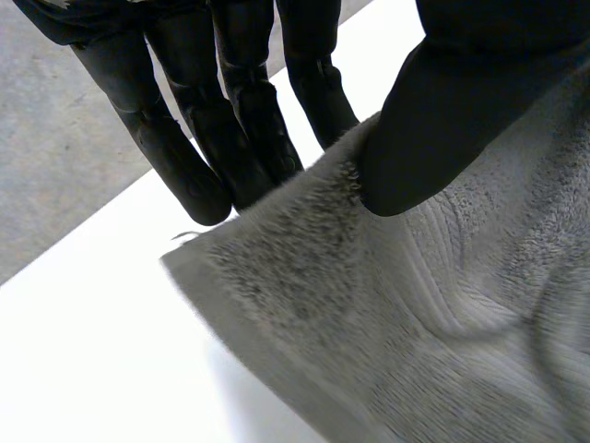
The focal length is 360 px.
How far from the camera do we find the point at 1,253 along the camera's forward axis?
563 mm

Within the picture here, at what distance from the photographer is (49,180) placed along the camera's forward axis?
552 mm

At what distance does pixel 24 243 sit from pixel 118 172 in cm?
18.4

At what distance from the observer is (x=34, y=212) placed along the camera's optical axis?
22.15 inches

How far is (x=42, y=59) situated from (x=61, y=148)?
0.122m

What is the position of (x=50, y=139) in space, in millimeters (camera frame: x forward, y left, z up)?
(525, 360, 124)

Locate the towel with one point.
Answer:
(433,323)

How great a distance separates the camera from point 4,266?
575mm

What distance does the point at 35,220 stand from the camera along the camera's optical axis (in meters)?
0.569

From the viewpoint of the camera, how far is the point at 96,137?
558mm

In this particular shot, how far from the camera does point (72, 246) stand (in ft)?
1.740

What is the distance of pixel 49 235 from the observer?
1.947 feet

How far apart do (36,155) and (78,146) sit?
5.7cm

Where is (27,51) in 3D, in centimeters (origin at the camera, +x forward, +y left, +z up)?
(46.8, 35.0, 22.6)
